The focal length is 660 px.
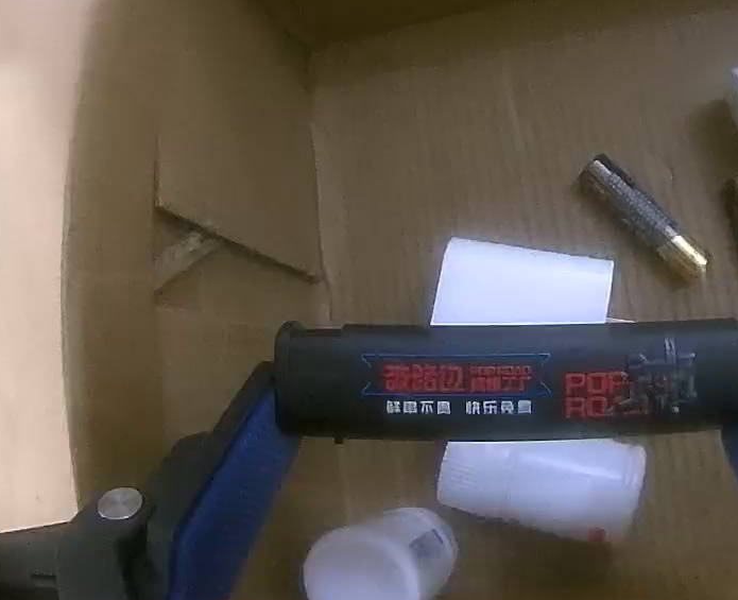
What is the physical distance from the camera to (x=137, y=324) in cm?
11.6

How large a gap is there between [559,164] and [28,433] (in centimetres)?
22.5

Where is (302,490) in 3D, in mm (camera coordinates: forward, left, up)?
(167, 19, -50)

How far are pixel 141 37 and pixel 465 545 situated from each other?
15.1 centimetres

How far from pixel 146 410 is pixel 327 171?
112mm

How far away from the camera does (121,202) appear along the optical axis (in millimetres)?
116

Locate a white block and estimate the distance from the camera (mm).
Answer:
(525, 284), 154 mm

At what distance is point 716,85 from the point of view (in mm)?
164

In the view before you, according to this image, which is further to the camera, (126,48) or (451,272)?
(451,272)

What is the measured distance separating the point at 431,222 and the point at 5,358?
0.629 feet

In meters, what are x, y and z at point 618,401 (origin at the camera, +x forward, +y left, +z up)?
(0.099, -0.039, -0.017)

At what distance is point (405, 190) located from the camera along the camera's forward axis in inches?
7.66

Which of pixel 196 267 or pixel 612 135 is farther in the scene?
pixel 612 135

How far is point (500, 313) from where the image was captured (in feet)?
0.506

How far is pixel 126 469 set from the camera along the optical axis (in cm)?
10.7

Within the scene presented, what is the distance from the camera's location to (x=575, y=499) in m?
0.144

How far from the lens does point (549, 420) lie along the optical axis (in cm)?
10.2

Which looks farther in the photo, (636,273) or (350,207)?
(350,207)

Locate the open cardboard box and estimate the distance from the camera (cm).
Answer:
(221, 152), 15.2 cm
